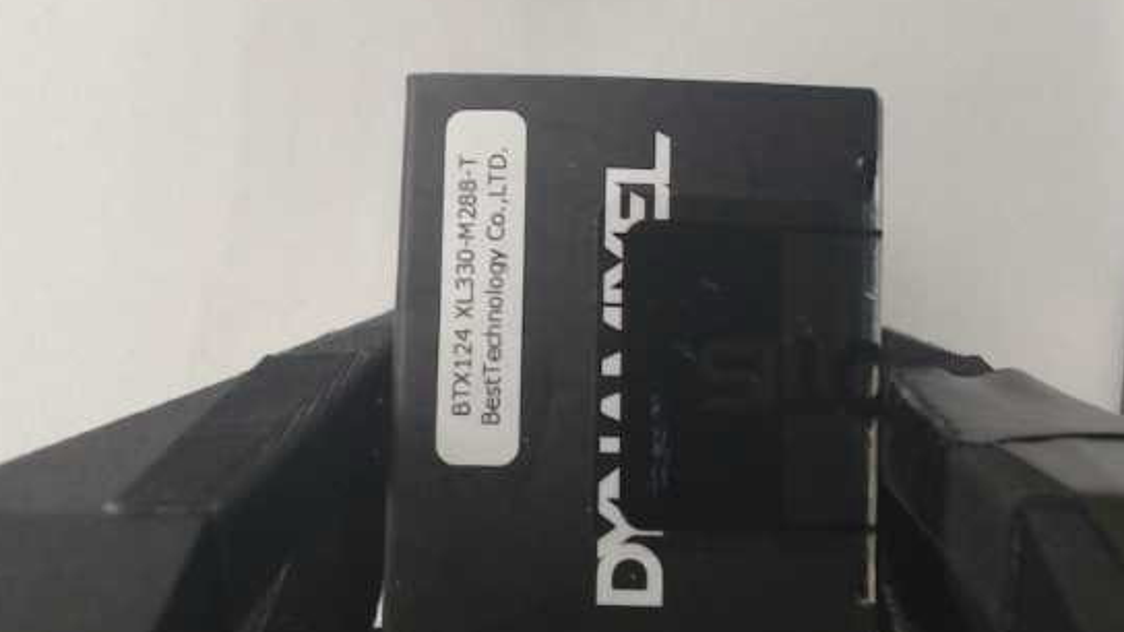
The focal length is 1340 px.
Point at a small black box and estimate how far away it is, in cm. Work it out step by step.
Pixel: (633, 480)
Endpoints: (395, 373), (866, 386)
Size in the image = √((866 − 395)² + (386 − 373)²) = 471 px
Real size ≈ 4.5 cm
Distance from the camera = focal length × real size ÷ size in the image = 1340 × 4.5 ÷ 471 = 12.8 cm
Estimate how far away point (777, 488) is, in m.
0.127
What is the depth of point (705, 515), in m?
0.127
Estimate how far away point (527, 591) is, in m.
0.127
